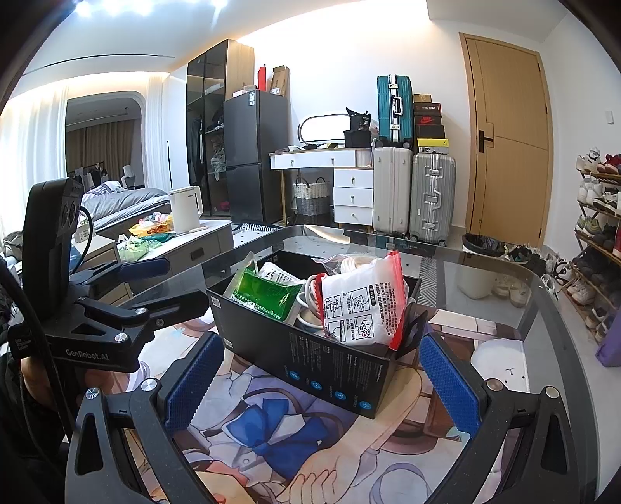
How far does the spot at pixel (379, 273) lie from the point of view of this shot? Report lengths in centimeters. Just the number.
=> 14.2
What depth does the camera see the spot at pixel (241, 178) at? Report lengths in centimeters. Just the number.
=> 226.1
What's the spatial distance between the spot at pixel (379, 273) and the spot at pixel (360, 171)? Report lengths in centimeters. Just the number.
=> 186.5
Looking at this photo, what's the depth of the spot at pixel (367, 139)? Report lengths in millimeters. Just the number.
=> 1731
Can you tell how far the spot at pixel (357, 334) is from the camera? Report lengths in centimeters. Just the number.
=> 14.1
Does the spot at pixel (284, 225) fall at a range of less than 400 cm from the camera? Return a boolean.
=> True
